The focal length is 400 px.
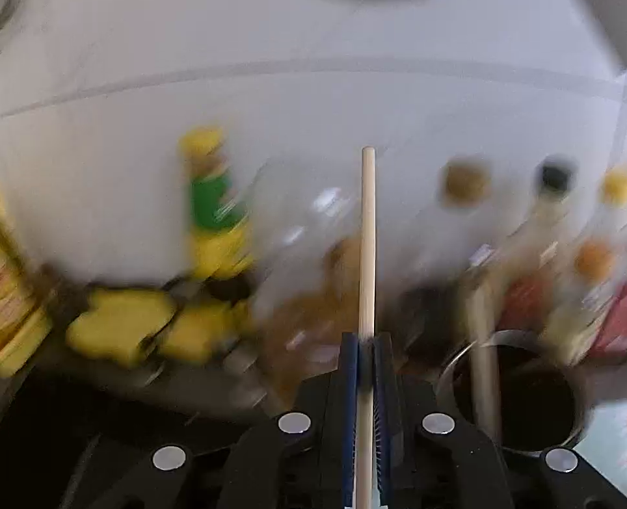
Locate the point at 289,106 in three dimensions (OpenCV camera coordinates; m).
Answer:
(-0.024, -0.132, 0.343)

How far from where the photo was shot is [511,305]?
336mm

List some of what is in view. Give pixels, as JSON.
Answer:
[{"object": "upright chopstick", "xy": [367, 279]}]

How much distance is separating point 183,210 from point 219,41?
192mm

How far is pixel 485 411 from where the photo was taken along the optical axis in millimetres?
245

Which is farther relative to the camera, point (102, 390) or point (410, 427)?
point (102, 390)

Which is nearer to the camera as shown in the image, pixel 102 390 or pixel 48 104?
pixel 48 104

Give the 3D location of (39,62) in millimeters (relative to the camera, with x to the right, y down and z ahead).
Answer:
(-335, -221, 354)

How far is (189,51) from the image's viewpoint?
326 millimetres

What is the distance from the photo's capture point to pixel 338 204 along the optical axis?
0.933 ft

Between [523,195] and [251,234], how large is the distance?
264 mm

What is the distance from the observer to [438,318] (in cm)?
31.7

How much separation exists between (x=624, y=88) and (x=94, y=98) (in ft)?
1.753

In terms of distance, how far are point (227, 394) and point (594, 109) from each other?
1.553 ft

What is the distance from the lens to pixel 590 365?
382mm

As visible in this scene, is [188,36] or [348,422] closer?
[348,422]

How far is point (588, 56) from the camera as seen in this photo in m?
0.253

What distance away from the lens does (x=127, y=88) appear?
0.358 metres
